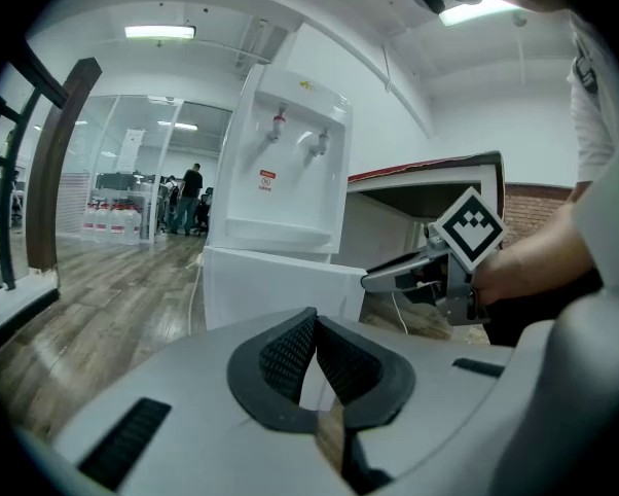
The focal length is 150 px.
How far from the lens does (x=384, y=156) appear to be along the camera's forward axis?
112.2 cm

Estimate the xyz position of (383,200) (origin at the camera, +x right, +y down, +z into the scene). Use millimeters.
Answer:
(464, -302, 892)

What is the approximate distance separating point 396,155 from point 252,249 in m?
1.599

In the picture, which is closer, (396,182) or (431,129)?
(396,182)

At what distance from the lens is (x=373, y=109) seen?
99.1 centimetres

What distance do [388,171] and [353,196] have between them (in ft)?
1.305

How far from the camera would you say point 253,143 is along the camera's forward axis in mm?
282

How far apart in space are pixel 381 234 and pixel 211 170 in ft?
14.788

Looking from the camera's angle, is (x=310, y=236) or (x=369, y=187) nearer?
(x=310, y=236)

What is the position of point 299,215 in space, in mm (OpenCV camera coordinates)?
(-23, -77, 362)

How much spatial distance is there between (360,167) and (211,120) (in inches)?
163.88

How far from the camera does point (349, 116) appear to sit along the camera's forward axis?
33.9 cm

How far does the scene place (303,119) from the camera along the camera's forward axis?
0.309 m

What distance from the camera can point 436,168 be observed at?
39.6 cm

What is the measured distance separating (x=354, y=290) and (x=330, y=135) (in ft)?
1.250

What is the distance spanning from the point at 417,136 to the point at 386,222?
4.905 ft

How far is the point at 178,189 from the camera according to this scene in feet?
9.192

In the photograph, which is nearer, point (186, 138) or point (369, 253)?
point (369, 253)

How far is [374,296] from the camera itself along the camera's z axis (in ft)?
3.647

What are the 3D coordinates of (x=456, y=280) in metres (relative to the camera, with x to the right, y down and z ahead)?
(0.163, 0.038, 0.131)

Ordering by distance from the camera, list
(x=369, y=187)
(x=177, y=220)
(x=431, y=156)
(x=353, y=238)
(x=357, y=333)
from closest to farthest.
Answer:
1. (x=357, y=333)
2. (x=369, y=187)
3. (x=353, y=238)
4. (x=431, y=156)
5. (x=177, y=220)

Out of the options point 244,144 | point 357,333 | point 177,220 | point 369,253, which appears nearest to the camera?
point 357,333

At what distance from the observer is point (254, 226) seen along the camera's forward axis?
0.289 metres
